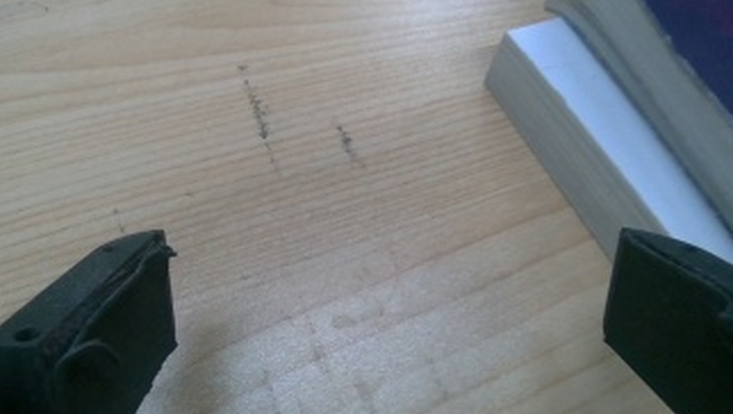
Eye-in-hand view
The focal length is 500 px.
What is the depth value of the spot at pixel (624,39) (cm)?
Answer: Around 12.7 cm
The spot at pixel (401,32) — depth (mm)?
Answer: Around 165 mm
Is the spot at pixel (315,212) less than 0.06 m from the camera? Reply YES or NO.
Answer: NO
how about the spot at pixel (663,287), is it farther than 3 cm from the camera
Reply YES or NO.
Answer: YES
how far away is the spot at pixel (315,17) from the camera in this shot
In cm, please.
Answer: Around 16.6 cm
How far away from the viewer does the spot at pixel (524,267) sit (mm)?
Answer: Around 126 mm
